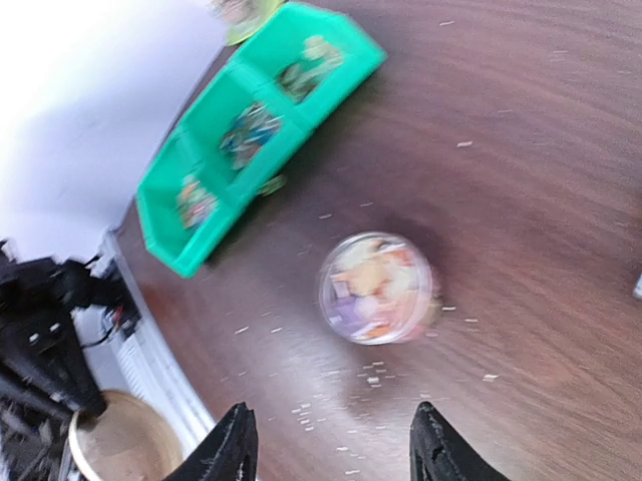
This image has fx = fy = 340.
the surface at (91,299) depth estimate (meters) = 0.501
farther from lens, the surface at (517,337) or the surface at (423,463) = surface at (517,337)
the surface at (576,24) depth (from camera) (meters) = 0.248
spatial distance the surface at (473,252) to the surface at (567,291) (meters) = 0.086
the surface at (278,344) range from camera (meters) = 0.346
distance from camera to the surface at (473,252) (meters) = 0.265
the surface at (567,291) observed depth (meters) = 0.214
